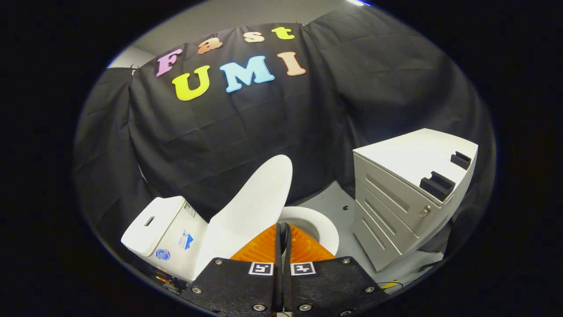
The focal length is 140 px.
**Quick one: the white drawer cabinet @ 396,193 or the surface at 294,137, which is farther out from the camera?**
The surface at 294,137, by depth.

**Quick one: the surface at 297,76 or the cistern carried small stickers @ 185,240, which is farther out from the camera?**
The surface at 297,76, by depth.

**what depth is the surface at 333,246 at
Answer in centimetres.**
Depth: 27.7 centimetres.

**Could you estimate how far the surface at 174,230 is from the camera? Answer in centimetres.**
Its depth is about 29.6 centimetres.

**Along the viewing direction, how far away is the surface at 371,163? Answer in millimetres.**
It's roughly 371 millimetres from the lens.

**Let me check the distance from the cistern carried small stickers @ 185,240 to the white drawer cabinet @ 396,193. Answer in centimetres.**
roughly 63.2 centimetres

